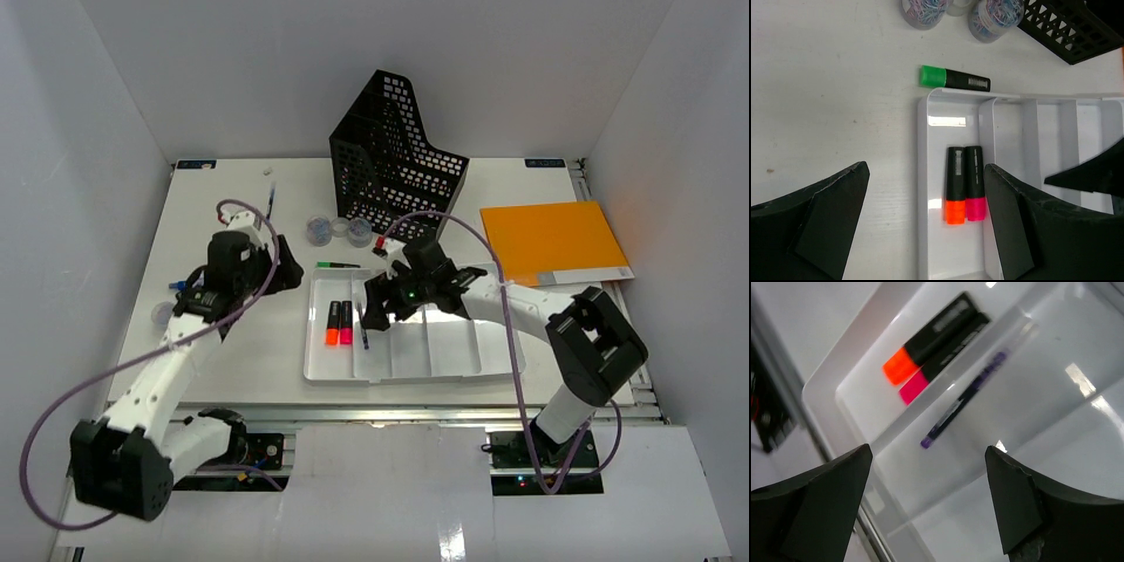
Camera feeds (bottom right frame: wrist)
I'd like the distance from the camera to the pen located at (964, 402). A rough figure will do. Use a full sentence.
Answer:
Along the camera's viewing axis, the pen located at (964, 402) is 20 cm out.
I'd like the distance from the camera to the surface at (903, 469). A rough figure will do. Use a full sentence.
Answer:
Along the camera's viewing axis, the surface at (903, 469) is 24 cm out.
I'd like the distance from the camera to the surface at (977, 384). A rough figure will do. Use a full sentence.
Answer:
Along the camera's viewing axis, the surface at (977, 384) is 19 cm out.
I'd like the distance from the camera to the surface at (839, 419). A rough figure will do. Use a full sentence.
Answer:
Along the camera's viewing axis, the surface at (839, 419) is 27 cm out.
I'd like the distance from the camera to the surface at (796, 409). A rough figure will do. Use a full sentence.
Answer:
Along the camera's viewing axis, the surface at (796, 409) is 33 cm out.
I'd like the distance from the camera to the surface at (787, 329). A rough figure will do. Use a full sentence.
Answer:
Along the camera's viewing axis, the surface at (787, 329) is 32 cm out.
